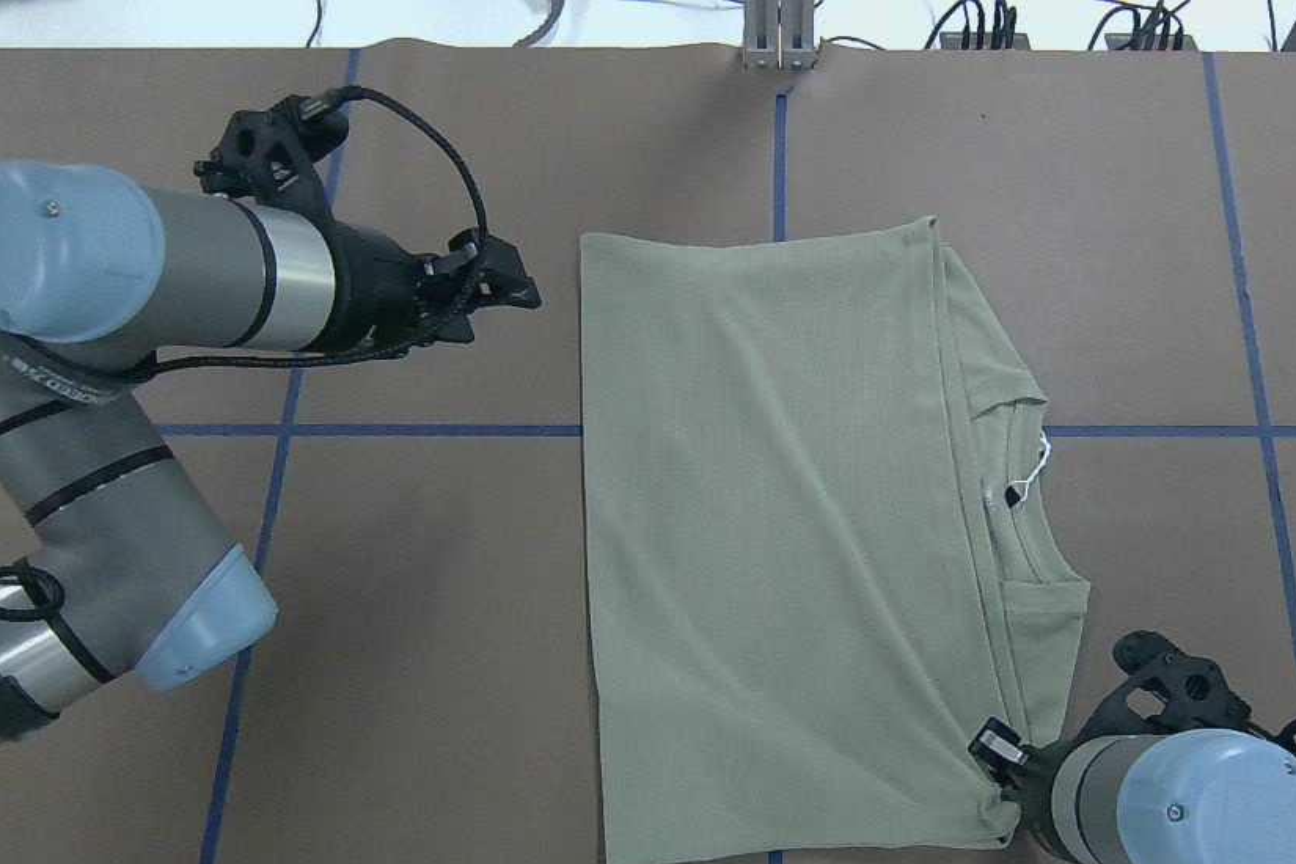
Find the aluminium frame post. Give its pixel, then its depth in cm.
(776, 33), 99.0 cm
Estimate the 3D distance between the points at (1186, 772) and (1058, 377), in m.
0.522
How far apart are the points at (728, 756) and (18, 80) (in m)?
0.932
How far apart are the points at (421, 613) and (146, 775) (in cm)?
22.0
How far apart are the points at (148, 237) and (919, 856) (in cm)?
58.9
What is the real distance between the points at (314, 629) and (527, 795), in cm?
21.0
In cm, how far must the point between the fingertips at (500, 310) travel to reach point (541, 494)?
16.7
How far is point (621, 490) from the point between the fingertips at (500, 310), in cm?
16.8
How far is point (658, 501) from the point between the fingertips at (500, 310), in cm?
18.9
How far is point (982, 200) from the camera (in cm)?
98.2
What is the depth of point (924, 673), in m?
0.812
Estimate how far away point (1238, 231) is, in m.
0.974
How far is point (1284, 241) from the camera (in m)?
0.971
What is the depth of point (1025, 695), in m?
0.817
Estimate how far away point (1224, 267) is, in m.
0.960
